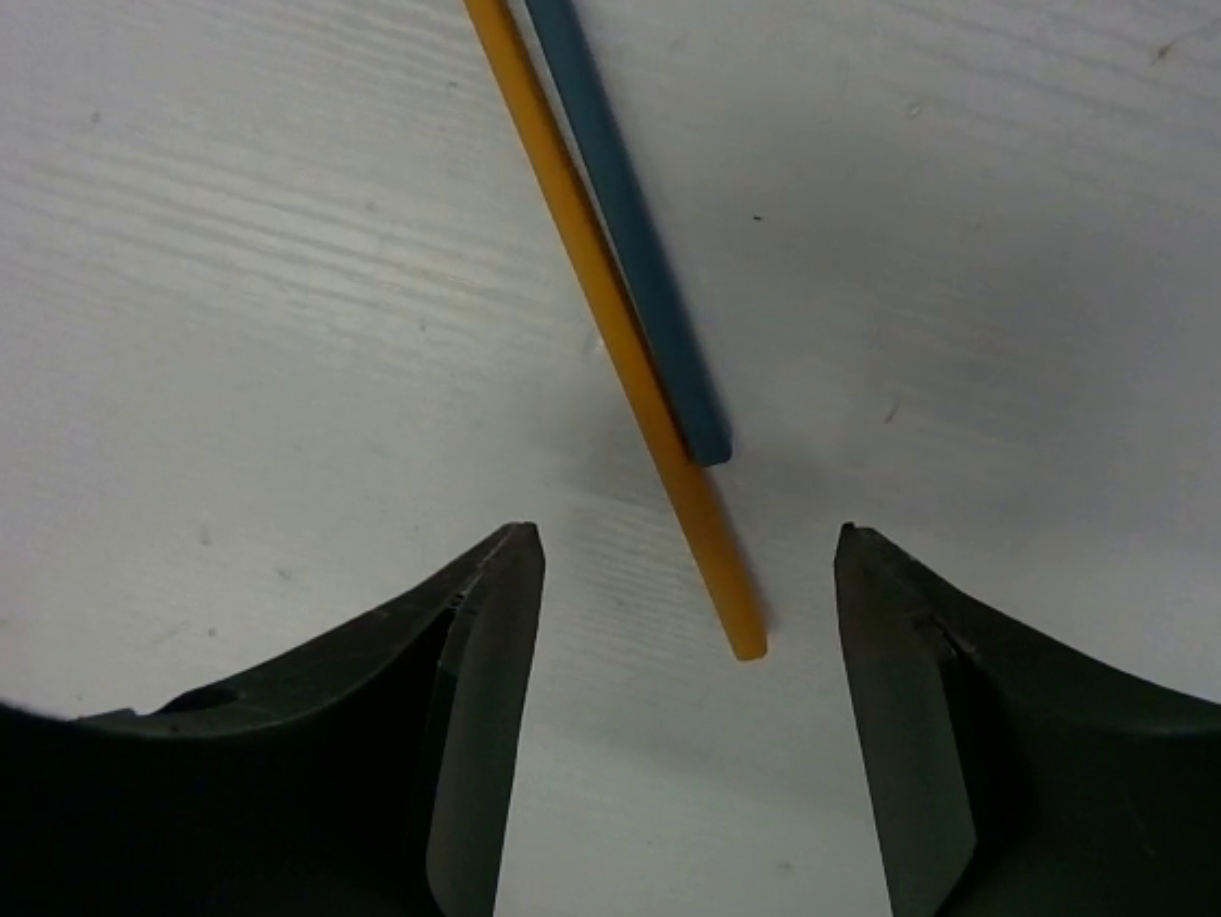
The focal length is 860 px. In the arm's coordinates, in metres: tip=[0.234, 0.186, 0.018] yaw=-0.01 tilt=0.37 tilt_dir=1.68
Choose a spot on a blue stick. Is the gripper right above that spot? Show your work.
Blue stick: at (683, 374)
Spot straight below the gripper: (687, 507)
Offset right in the image ≈ 0.000 m
Offset up in the image ≈ 0.027 m
Image right, in the arm's axes = (cos(yaw), sin(yaw)) = (cos(-0.01), sin(-0.01)) = (1.000, -0.010)
Image up, in the arm's axes = (-sin(yaw), cos(yaw)) = (0.010, 1.000)
Move = offset right · image right + offset up · image up = 0.000 · (1.000, -0.010) + 0.027 · (0.010, 1.000) = (0.000, 0.027) m
Goal = tip + move = (0.234, 0.186) + (0.000, 0.027) = (0.234, 0.213) m
Distance to move = √(0.000² + 0.027²) = 0.027 m
Lined up (within 0.02 m)? 0.027 ≥ 0.02, so no
